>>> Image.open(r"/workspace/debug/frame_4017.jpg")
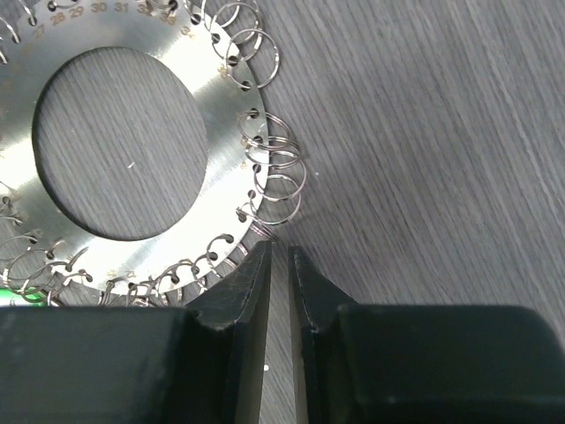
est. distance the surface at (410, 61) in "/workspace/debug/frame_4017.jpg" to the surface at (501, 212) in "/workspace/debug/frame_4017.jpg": 7.2cm
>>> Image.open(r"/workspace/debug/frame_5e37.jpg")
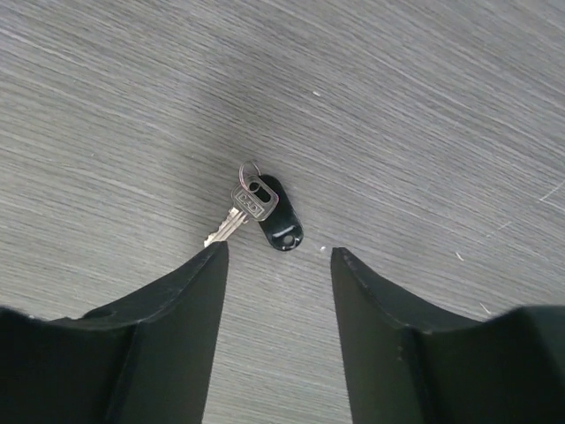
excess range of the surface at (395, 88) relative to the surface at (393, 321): 13.3cm
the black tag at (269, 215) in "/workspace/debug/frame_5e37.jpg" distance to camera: 20.1cm
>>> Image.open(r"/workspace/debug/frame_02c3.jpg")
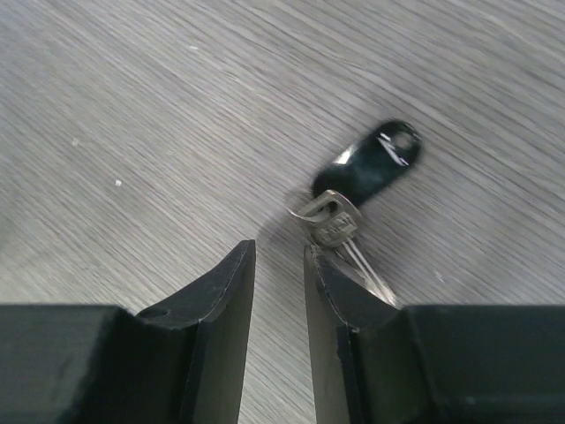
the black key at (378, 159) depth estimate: 13.7cm
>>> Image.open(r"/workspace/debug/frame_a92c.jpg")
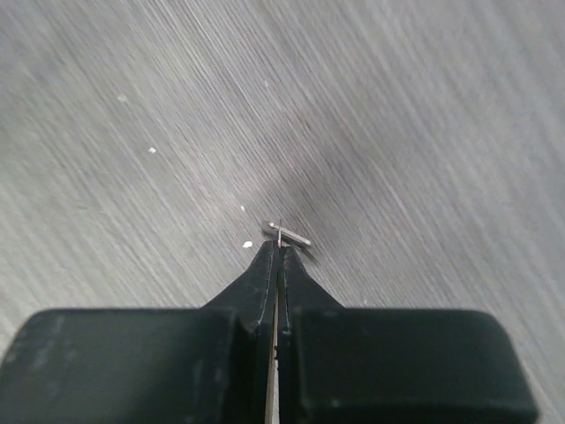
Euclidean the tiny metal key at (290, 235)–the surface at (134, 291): 10.5cm
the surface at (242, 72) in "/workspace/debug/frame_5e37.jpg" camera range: 18.5cm
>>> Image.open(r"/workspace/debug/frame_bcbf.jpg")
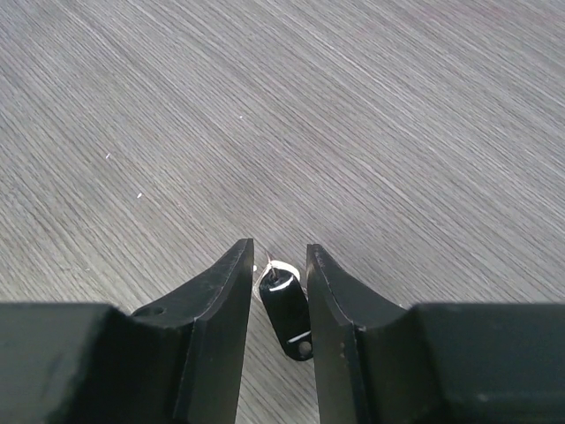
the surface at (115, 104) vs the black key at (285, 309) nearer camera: the black key at (285, 309)
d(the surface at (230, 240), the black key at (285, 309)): 4.8cm
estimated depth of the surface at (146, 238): 19.4cm
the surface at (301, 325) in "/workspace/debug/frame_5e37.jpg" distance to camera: 22.2cm
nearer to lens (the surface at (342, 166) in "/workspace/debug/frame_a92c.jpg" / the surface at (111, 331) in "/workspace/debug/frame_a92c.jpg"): the surface at (111, 331) in "/workspace/debug/frame_a92c.jpg"
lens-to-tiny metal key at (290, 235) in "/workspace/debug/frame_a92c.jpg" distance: 21.2cm
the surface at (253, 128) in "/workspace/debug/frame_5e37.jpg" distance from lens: 19.2cm
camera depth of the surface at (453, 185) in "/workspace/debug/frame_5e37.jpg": 21.9cm
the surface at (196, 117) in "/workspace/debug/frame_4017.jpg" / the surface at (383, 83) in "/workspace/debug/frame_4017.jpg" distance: 8.0cm
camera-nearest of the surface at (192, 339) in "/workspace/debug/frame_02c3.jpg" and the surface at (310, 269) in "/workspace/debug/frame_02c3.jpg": the surface at (192, 339) in "/workspace/debug/frame_02c3.jpg"
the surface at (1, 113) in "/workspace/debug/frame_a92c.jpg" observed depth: 20.3cm
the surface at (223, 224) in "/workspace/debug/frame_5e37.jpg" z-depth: 20.0cm
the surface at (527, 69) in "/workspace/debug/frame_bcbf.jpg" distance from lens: 22.6cm
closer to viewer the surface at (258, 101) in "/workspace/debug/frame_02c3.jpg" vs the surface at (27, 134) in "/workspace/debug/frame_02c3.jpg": the surface at (258, 101) in "/workspace/debug/frame_02c3.jpg"
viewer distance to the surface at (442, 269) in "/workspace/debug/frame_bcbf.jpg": 18.8cm
